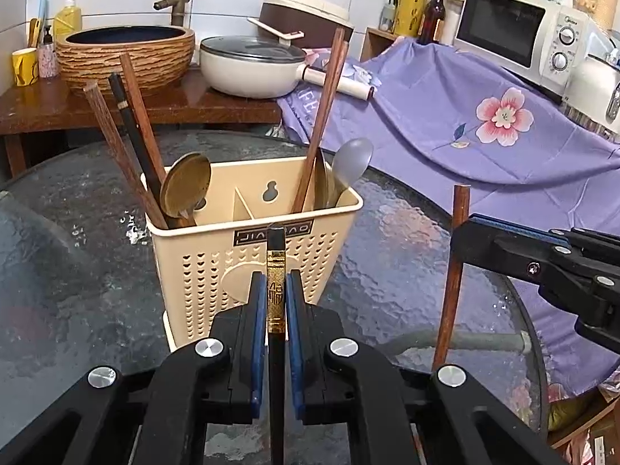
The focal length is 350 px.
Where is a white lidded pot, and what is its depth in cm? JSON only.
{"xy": [250, 64], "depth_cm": 77.1}
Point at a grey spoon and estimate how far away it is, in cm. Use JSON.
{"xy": [351, 161], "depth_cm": 24.3}
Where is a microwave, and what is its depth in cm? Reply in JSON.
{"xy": [516, 36], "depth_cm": 74.5}
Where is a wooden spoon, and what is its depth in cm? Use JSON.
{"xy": [184, 186], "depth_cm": 22.8}
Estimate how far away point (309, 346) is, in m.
0.081
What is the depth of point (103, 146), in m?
0.569
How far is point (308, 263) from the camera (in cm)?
24.6
